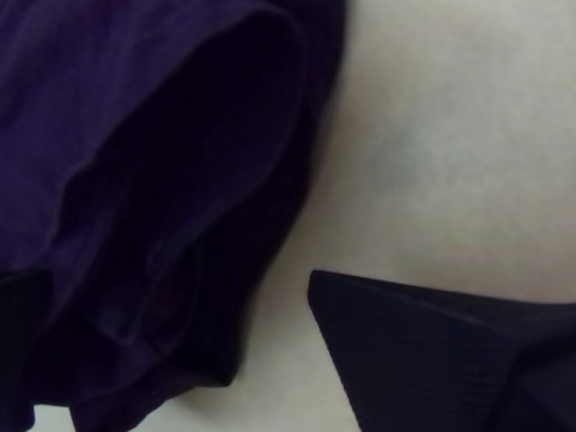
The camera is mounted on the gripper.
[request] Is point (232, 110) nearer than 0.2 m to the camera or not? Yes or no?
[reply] yes
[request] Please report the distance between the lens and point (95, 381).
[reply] Looks like 13.1 cm.
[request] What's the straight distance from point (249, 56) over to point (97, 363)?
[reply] That's roughly 11.7 cm.
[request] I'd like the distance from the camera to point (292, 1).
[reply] It's 12.9 cm away.
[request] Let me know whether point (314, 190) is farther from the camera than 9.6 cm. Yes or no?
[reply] yes
